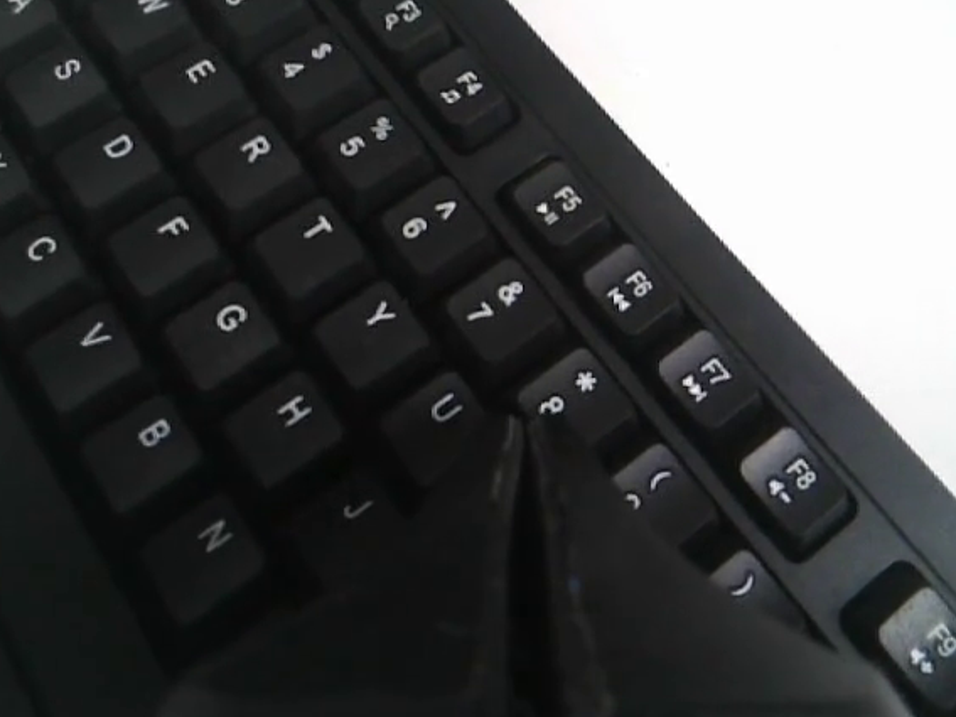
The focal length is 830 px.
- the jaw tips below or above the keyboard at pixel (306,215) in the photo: below
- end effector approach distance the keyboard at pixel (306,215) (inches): 1.3
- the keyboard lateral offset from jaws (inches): 1.4 to the left
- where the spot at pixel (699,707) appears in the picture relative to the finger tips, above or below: below
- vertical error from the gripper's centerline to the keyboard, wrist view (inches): 1.4 up
